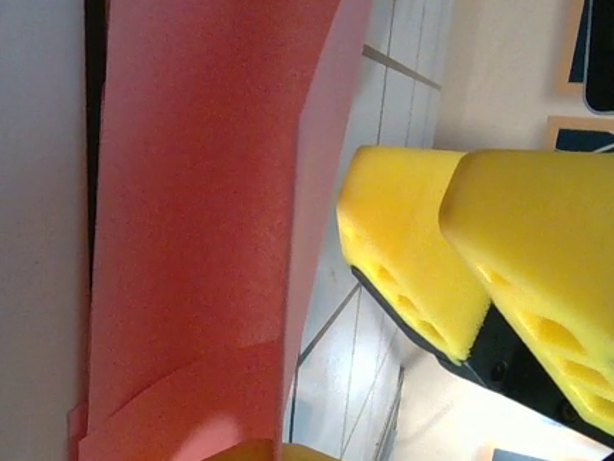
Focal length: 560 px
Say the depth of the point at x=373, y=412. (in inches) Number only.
16
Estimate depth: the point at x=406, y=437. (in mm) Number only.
660
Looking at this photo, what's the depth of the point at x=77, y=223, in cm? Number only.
7
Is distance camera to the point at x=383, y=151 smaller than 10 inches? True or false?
True
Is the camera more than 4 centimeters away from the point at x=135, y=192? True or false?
True
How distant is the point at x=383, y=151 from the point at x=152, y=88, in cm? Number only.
7
